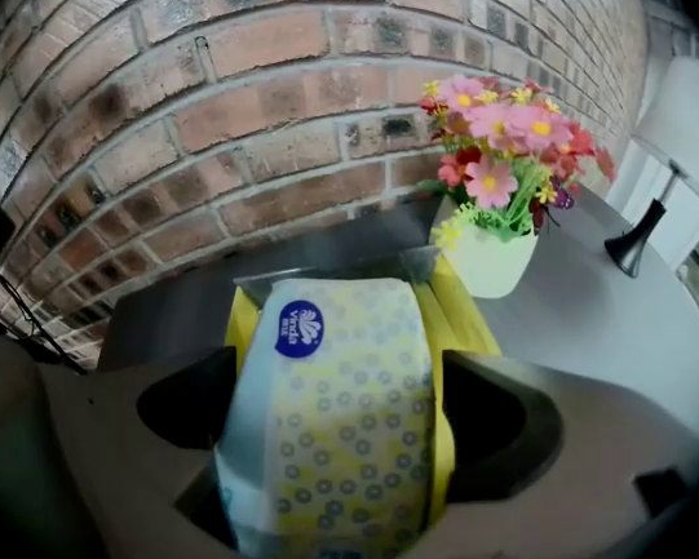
What distance separates the yellow box located at column 458, row 314 from pixel column 399, row 234, in centimeters?
Answer:
About 14.0 cm.
Tell me the distance from the viewpoint to pixel column 481, row 143. Measure in centimeters.
Answer:
About 8.5 cm.
From the camera, how far is pixel column 199, row 289, in centimeters?
Answer:
About 22.3 cm.
Order pixel column 479, row 110 and pixel column 277, row 88 by distance to the camera: which is closest?
Answer:
Pixel column 479, row 110.
what depth is the yellow box located at column 458, row 314 at
Measure in centimeters.
Answer:
About 16.1 cm.
Please tell me the depth of pixel column 385, row 242 as seen from the camera. Measure in centimeters.
Answer:
About 25.5 cm.
Is the separation between pixel column 229, row 208 and the camera under 50 cm? Reply YES or NO.
Answer:
YES.
From where this photo was taken, how far away is pixel column 399, row 234, in centimeters?
Answer:
About 26.2 cm.
